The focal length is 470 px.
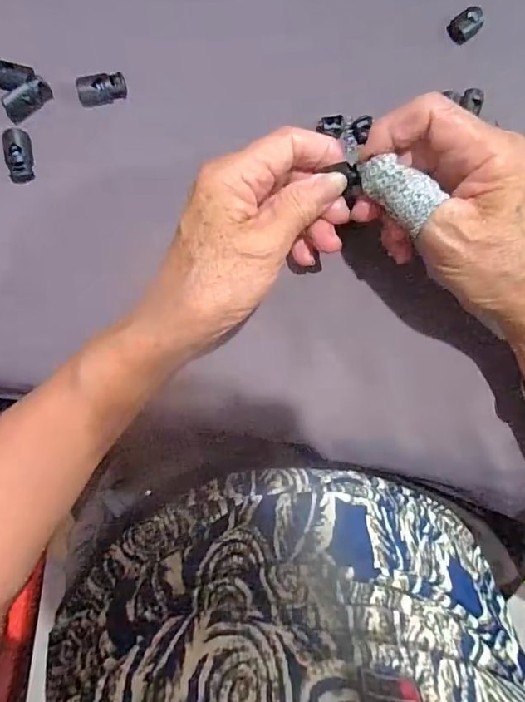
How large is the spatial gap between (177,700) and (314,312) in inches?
7.93

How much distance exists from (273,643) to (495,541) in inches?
9.77

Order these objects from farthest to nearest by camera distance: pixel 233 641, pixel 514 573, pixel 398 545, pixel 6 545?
1. pixel 514 573
2. pixel 398 545
3. pixel 6 545
4. pixel 233 641

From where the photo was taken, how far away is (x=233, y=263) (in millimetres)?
220

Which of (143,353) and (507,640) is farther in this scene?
(507,640)

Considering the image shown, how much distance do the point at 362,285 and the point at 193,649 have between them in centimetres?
21.3

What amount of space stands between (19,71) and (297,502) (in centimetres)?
31.2

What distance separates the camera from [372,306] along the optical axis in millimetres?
297

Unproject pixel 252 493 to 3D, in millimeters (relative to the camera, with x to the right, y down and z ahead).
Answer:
(-6, 93, 313)

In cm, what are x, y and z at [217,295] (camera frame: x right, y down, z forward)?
(-2.1, -2.6, 21.9)

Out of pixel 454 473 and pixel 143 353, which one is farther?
pixel 454 473

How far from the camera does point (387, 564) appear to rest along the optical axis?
277mm

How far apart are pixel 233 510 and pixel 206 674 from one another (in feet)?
0.376

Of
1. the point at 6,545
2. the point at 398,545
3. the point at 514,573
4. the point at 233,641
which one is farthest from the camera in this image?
the point at 514,573

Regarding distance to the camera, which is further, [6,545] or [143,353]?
[6,545]

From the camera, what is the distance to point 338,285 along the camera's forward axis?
29.4 centimetres

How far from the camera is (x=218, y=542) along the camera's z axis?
11.46 inches

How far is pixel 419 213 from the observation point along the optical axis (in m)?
0.217

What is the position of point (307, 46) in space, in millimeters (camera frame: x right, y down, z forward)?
(64, -424, 643)

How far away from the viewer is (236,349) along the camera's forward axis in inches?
11.60

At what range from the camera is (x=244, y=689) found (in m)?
0.193

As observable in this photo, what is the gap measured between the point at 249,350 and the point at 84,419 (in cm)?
10.4

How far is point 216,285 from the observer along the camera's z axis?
21.9 centimetres
